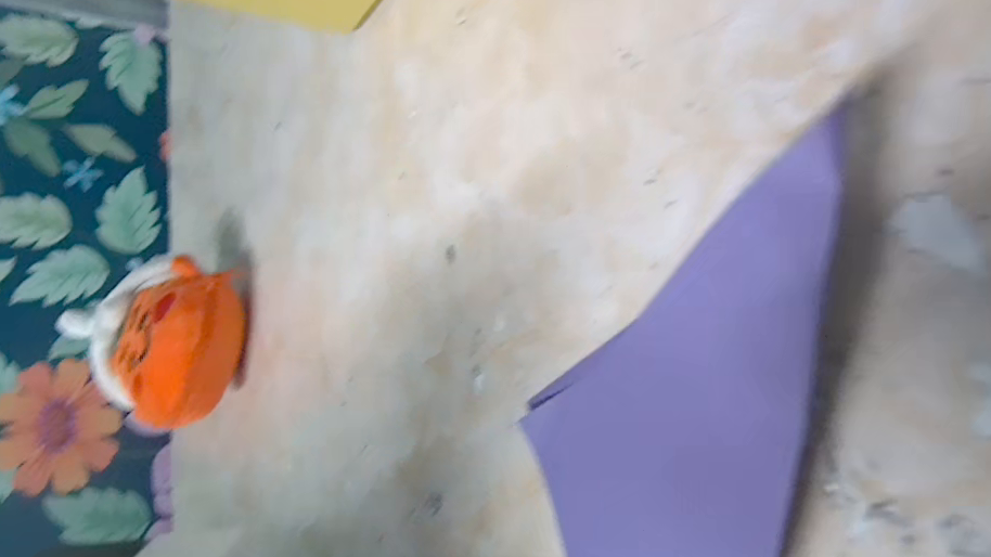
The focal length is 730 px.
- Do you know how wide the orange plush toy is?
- A gripper closing on the orange plush toy needs an opening of about 10.1 cm.
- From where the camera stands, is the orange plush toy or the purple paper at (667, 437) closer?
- Depth-wise, of the orange plush toy and the purple paper at (667, 437), the nearer is the purple paper.
